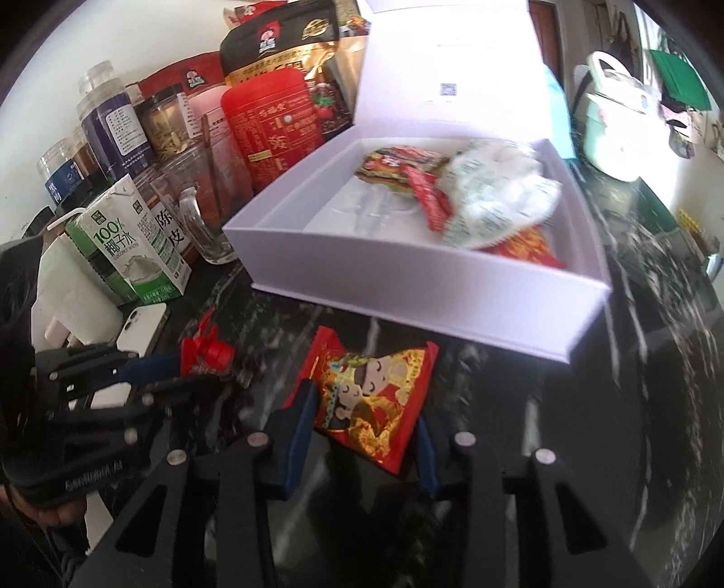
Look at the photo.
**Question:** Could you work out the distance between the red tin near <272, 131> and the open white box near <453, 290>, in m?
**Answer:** 0.245 m

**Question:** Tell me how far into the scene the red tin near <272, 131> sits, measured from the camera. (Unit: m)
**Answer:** 0.232 m

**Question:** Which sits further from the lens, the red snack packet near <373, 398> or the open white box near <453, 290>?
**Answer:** the open white box

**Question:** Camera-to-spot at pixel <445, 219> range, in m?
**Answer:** 0.177 m

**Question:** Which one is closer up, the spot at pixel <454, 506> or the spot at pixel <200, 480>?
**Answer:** the spot at pixel <200, 480>

